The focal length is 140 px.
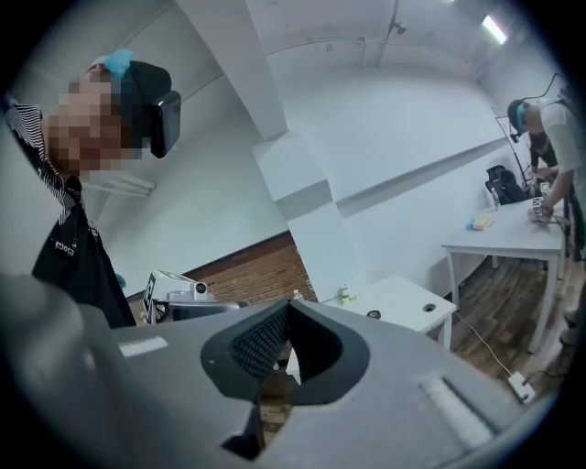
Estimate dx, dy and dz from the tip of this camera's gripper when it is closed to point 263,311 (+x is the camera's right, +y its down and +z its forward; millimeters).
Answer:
(-10, -4, -27)

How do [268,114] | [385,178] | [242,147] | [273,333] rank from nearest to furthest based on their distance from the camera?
1. [273,333]
2. [268,114]
3. [385,178]
4. [242,147]

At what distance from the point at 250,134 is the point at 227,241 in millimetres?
975

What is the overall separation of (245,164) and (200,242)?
78.5cm

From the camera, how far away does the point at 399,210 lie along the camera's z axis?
94.1 cm

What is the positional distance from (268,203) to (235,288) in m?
0.831

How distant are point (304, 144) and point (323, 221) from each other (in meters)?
0.528

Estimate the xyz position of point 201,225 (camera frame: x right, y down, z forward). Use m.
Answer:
(-0.785, -0.074, 1.118)

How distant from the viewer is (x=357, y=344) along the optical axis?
0.152ft

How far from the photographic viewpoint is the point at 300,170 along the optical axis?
81.1 centimetres

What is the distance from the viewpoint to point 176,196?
3.880 feet

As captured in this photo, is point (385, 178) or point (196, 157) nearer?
point (385, 178)

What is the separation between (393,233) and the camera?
37.54 inches

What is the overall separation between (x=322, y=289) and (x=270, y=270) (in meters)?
0.461

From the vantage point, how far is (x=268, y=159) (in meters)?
0.848

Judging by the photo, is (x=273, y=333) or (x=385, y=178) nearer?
(x=273, y=333)

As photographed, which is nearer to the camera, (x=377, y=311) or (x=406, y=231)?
(x=377, y=311)

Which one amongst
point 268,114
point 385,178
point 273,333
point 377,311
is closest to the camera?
point 273,333

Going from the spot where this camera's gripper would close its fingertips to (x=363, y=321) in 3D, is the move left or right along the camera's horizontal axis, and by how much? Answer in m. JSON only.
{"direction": "right", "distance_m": 0.048}

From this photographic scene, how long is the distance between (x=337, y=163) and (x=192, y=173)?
52.61 inches

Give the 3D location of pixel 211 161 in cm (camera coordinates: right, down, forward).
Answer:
(-74.6, -68.5, 112.5)

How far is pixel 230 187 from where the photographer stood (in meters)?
1.082

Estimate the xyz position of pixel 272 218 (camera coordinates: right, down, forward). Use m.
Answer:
(-0.130, -0.116, 1.019)

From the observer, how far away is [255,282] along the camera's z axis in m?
1.172

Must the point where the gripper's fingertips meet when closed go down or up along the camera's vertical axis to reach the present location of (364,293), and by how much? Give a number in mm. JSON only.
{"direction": "down", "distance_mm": 329}

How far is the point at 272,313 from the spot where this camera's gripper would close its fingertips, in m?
0.029

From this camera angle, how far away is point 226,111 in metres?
1.124
